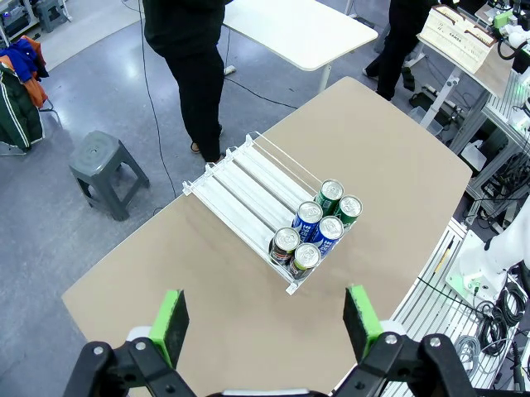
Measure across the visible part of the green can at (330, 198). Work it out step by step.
Physical span ~ 4.4 cm
Endpoints: (318, 192), (337, 202)
Apparent span = sqrt((337 - 318)**2 + (202 - 192)**2) = 21 px
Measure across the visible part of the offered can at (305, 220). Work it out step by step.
Physical span ~ 4.6 cm
Endpoints: (296, 215), (316, 226)
Apparent span = sqrt((316 - 296)**2 + (226 - 215)**2) = 23 px
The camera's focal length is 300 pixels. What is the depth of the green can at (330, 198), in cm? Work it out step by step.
Distance = focal length * physical span / apparent span = 300 * 4.4 / 21 = 62.9 cm
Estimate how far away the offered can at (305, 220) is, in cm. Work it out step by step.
Distance = focal length * physical span / apparent span = 300 * 4.6 / 23 = 60.0 cm
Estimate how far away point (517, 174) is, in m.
1.772
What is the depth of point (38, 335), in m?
1.229
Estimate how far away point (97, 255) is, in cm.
152.6
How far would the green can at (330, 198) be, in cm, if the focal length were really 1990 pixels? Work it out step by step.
Distance = focal length * physical span / apparent span = 1990 * 4.4 / 21 = 417.0 cm
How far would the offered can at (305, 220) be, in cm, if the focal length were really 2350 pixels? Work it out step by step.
Distance = focal length * physical span / apparent span = 2350 * 4.6 / 23 = 470.0 cm
